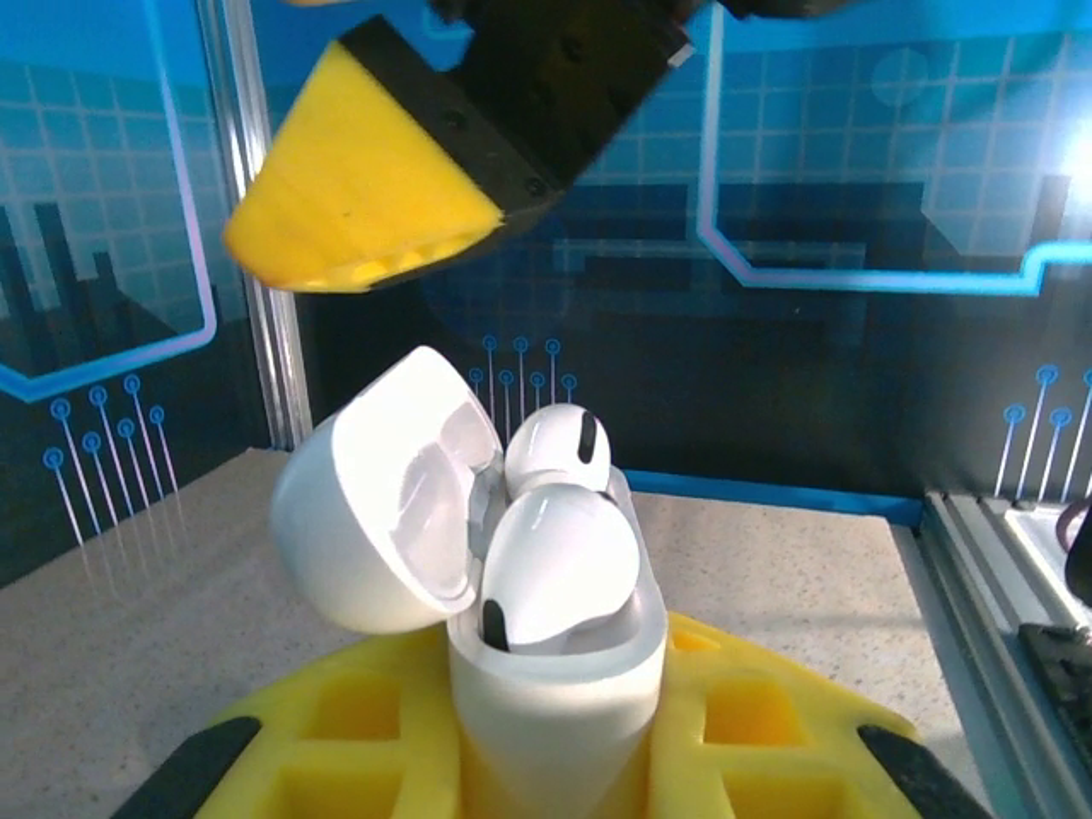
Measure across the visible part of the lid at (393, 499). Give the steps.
Physical size ≈ 2.1 cm
Endpoints: (329, 418), (473, 598)
Apparent size = √((473 - 329)² + (598 - 418)²) = 231 px
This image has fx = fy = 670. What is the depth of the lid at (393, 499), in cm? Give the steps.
Distance from the camera = focal length · physical size / apparent size = 670 · 2.1 / 231 = 6.1 cm
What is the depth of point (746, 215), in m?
0.618
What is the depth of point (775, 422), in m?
0.672
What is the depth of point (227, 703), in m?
0.412
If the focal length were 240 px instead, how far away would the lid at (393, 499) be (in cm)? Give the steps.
Distance from the camera = focal length · physical size / apparent size = 240 · 2.1 / 231 = 2.2 cm
